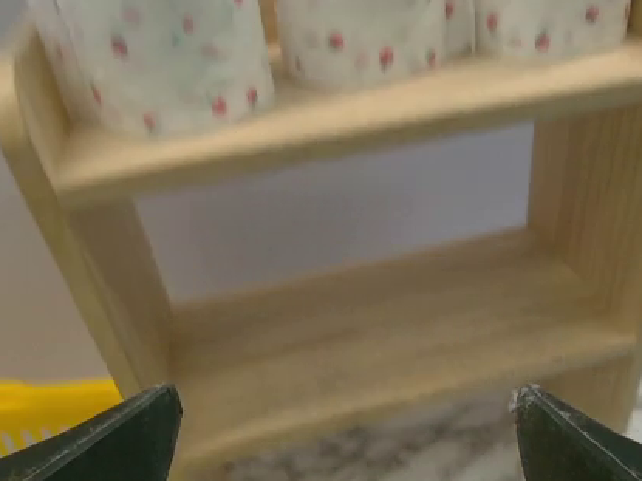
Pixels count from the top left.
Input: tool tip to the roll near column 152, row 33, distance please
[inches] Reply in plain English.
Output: From the fingertips, the distance to the roll near column 152, row 33 comes to 9.4 in.
